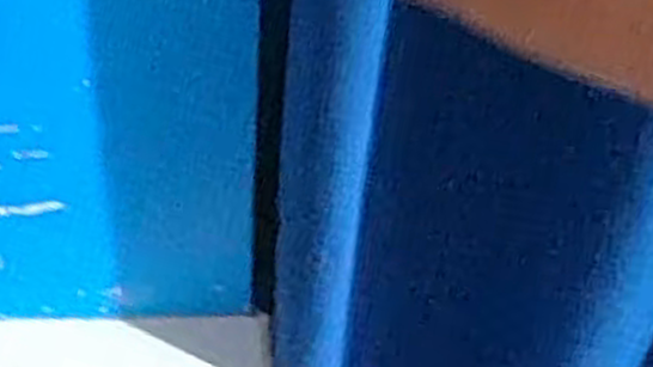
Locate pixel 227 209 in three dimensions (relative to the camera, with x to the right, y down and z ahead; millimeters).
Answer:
(-65, 17, 630)

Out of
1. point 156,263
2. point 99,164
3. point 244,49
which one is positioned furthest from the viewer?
point 156,263

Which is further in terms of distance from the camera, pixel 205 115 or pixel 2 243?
pixel 2 243

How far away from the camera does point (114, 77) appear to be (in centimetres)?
54.5

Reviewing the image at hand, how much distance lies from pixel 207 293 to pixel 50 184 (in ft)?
0.49

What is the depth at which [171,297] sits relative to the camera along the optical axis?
0.69 metres

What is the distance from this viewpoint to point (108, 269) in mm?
659

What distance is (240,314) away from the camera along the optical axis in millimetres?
703

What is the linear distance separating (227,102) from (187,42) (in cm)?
5.3

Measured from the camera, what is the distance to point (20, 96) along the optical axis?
1.803 feet

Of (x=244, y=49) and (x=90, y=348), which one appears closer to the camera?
(x=244, y=49)

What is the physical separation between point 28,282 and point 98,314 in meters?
0.06

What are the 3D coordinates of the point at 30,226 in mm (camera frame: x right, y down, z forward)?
(-197, 29, 624)

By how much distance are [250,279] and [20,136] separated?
198 mm

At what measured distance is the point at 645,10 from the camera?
11.29 inches

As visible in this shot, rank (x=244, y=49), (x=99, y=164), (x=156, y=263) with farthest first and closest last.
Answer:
(x=156, y=263), (x=99, y=164), (x=244, y=49)

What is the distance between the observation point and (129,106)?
0.56 m

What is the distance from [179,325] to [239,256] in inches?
3.12

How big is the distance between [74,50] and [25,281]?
21.0 cm

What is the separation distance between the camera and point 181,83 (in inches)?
21.68

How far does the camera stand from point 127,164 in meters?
0.60

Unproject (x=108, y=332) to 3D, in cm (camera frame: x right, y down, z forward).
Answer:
(-15.8, 10.8, 68.8)
